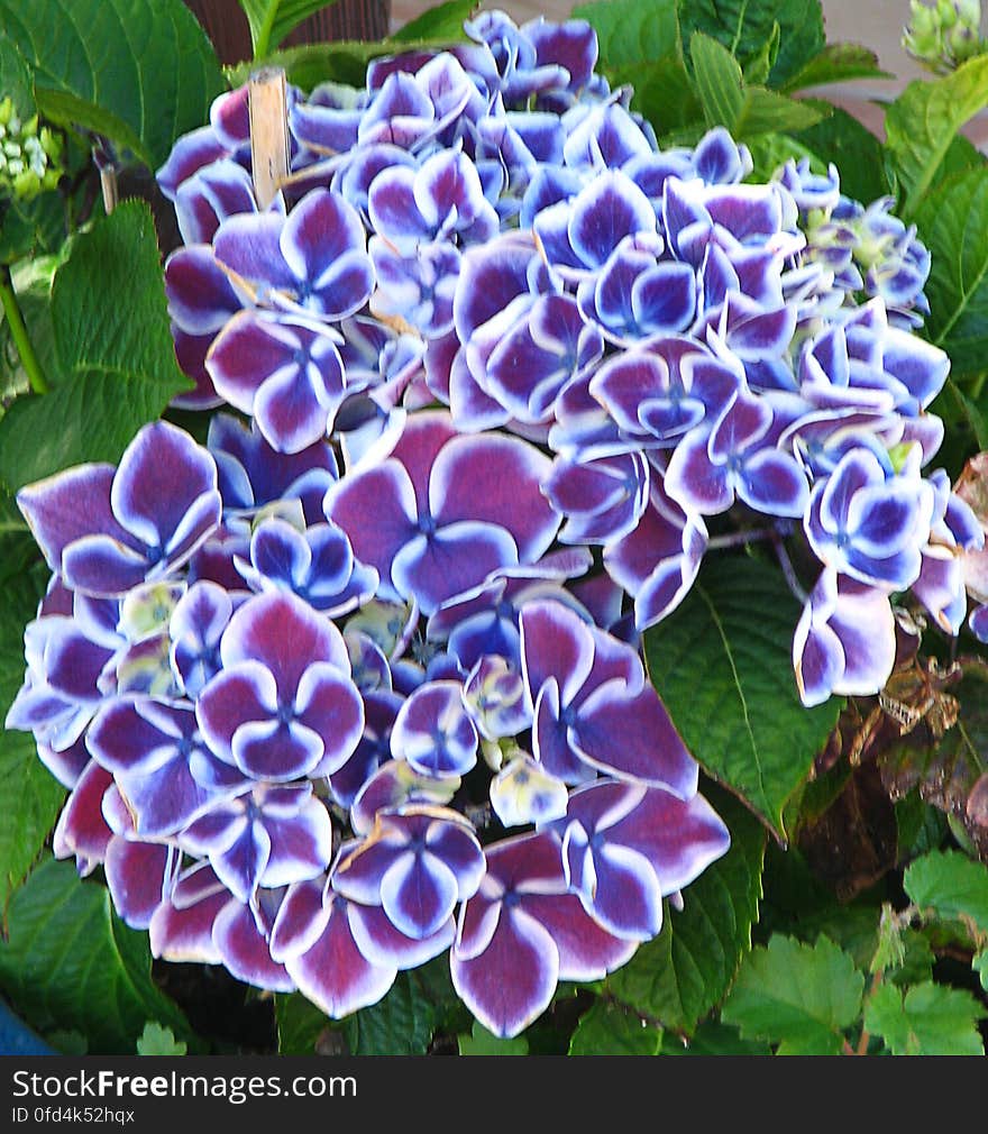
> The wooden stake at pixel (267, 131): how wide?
1.1 cm
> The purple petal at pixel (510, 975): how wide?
3.1 cm
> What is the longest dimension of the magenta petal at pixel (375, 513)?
3.6 cm
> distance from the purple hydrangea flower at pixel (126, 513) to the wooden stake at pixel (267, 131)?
12.1 cm
